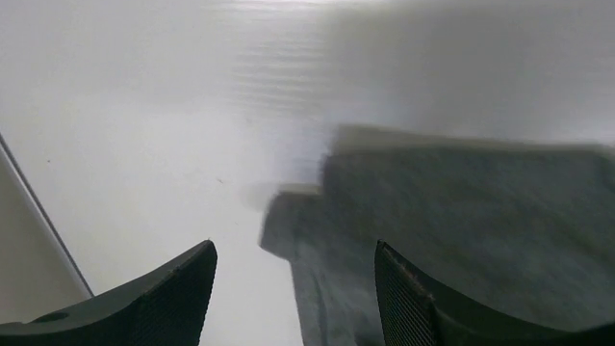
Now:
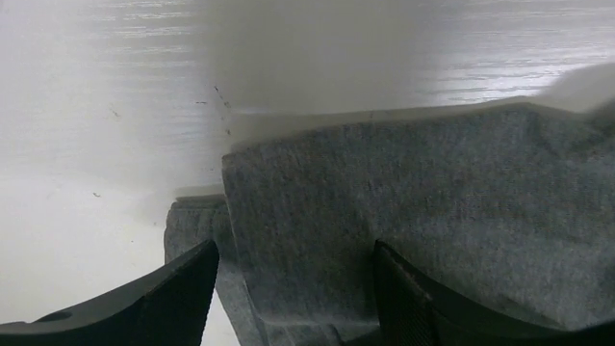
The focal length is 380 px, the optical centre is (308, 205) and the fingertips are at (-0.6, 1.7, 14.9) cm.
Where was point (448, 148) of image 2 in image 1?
[518, 179]
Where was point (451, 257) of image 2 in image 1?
[516, 282]
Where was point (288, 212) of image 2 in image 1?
[370, 212]
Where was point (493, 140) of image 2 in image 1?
[562, 178]
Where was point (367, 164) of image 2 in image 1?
[443, 182]
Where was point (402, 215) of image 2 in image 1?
[473, 234]
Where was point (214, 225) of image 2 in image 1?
[303, 217]
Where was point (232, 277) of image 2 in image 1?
[307, 267]
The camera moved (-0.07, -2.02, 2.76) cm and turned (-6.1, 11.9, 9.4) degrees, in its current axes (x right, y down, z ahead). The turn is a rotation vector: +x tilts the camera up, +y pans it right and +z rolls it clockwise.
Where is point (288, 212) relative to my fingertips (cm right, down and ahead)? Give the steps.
In image 1: (370, 212)
Lens distortion: small
Corrected for the turn = (370, 212) rotated by (6.1, -11.9, -9.4) degrees = (288, 168)
Parallax in y = 168 - 212 = -44 px
Pixels from centre = 168 - 205 = -37 px
Depth = (focal length × move down - pixels from centre × move ahead) / parallax = (380 × (-2.02) - (-37) × 2.76) / (-44) = (-767.6 - (-102.12)) / (-44) = -665.48 / (-44) = 15.1 cm
Right of the camera = (x - centre x) × depth / focal length = (288 - 308) × 15.1 / 380 = -0.8 cm
Down from the camera = (y - centre y) × depth / focal length = (212 - 205) × 15.1 / 380 = 0.3 cm
Offset = (right, down, depth) - fingertips = (-0.8, 0.3, 15.1) - (-0.6, 1.7, 14.9) = (-0.2, -1.4, 0.2) cm
Between the fingers? maybe
